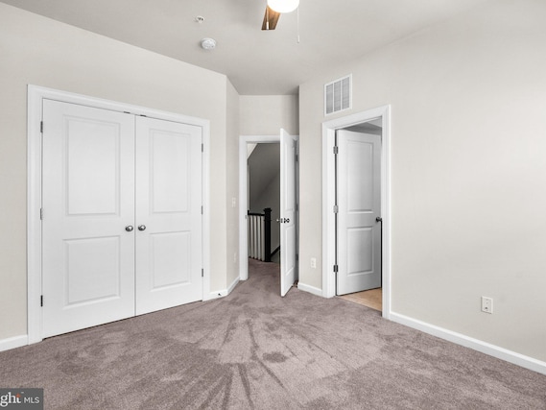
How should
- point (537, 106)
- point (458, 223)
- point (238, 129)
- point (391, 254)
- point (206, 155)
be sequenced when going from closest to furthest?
point (537, 106)
point (458, 223)
point (391, 254)
point (206, 155)
point (238, 129)

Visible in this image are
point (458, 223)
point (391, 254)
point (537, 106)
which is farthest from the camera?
point (391, 254)

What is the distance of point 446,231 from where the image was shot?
239 cm

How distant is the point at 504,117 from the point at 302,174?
7.12ft

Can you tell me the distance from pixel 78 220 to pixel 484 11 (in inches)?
144

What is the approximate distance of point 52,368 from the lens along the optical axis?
204cm

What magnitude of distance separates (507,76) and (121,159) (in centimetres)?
325

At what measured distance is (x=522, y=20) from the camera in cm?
196

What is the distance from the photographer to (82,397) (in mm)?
1727

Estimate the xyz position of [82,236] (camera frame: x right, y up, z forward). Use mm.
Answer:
(-1670, -277, 2643)

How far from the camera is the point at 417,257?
8.52 feet

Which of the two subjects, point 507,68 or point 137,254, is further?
point 137,254

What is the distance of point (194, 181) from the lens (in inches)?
130

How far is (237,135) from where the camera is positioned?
4.13 m

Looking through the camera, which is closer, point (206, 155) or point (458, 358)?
point (458, 358)

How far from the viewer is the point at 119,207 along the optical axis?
9.30 ft

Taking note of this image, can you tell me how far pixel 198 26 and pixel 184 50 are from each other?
1.58ft

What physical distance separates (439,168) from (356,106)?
114 centimetres

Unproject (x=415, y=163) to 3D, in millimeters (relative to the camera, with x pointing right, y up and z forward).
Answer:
(1287, 374, 2608)

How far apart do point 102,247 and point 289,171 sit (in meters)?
2.20

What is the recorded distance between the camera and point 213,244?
350 centimetres

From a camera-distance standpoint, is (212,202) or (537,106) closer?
(537,106)

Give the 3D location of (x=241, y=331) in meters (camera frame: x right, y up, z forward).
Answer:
(-0.27, -1.09, 2.55)
